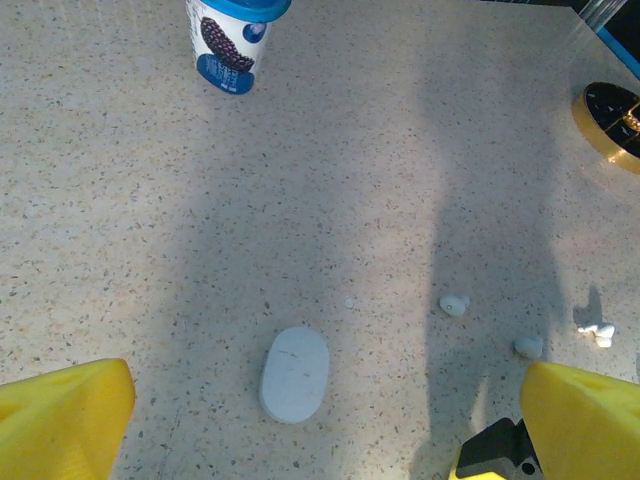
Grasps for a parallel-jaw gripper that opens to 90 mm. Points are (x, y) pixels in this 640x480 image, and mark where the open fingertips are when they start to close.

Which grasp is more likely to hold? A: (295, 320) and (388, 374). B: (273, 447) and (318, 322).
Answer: B

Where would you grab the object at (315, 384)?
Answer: [[243, 369], [336, 384]]

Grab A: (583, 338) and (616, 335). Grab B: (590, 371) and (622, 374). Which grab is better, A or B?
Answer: A

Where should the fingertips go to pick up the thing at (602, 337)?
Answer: [[580, 334], [617, 336]]

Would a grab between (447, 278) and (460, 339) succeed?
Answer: Yes

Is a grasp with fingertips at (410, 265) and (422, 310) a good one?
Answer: No

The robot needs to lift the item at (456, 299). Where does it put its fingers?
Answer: [[446, 286], [460, 330]]

